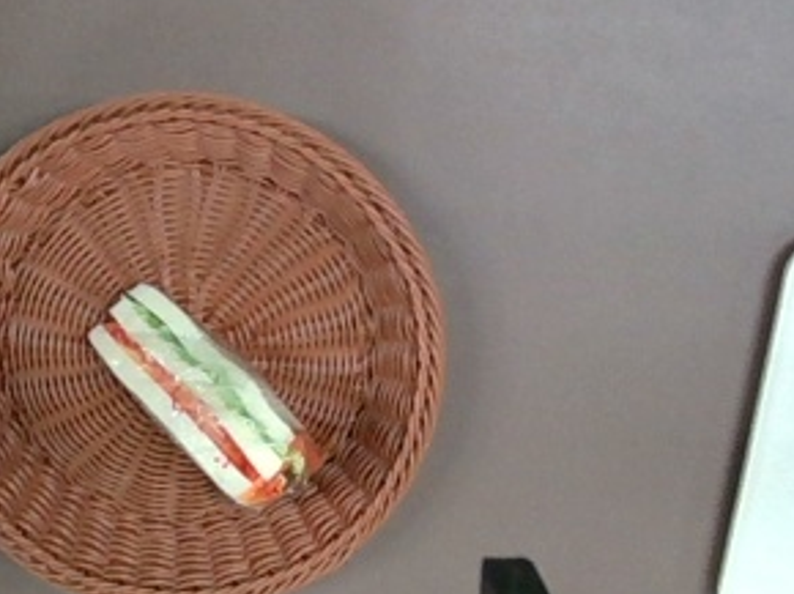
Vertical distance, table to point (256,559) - 42 millimetres.
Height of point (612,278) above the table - 0 millimetres.
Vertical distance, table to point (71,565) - 56 millimetres.
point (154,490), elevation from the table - 16 millimetres.
